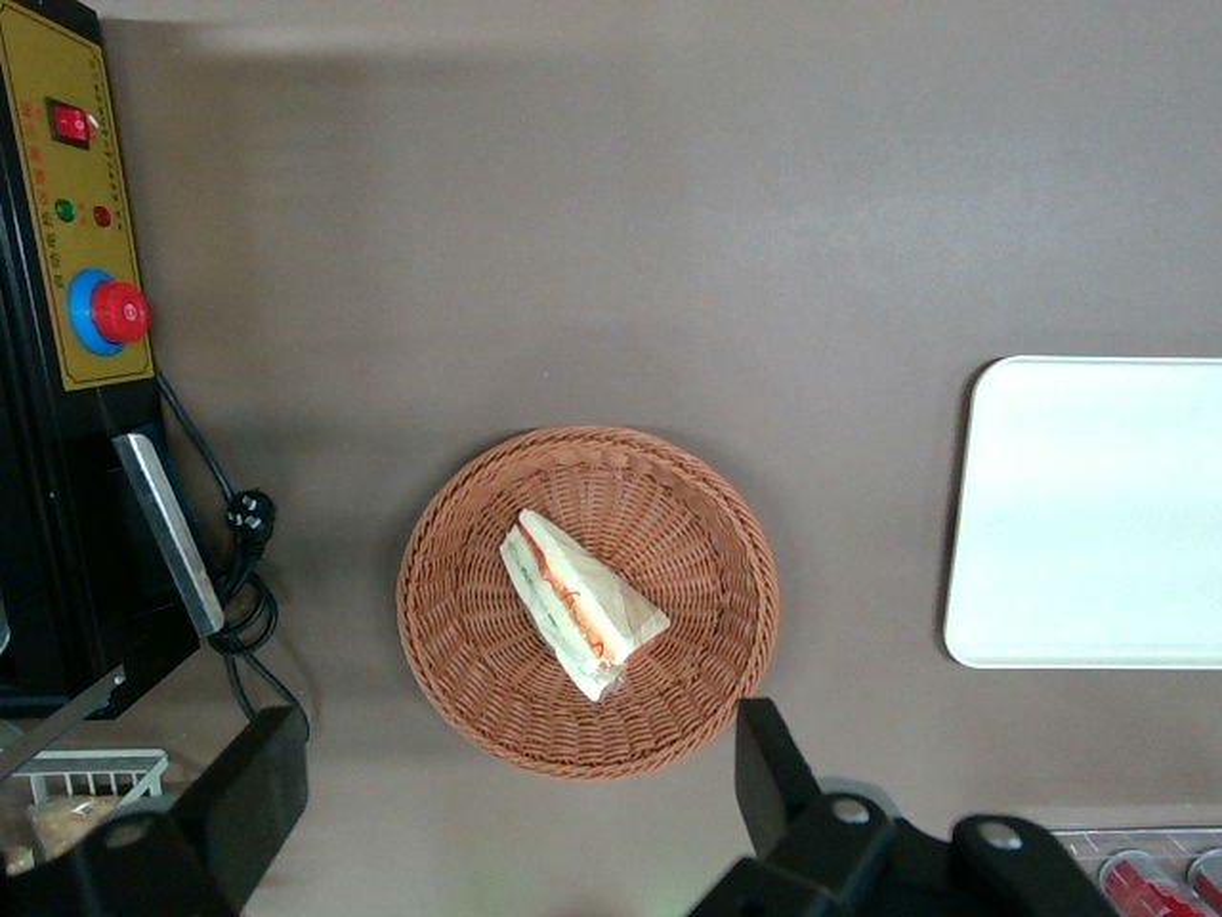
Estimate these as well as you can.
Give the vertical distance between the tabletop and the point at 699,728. 5.2 centimeters
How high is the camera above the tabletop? 58.2 centimeters
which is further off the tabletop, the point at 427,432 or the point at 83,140 the point at 83,140
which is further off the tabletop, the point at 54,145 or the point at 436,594 the point at 54,145
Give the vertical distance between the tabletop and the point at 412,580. 5.1 centimeters
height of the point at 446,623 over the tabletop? 2.3 centimeters
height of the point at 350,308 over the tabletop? 0.0 centimeters
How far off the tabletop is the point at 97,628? 11.7 centimeters
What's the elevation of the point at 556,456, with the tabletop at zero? 3.2 centimeters
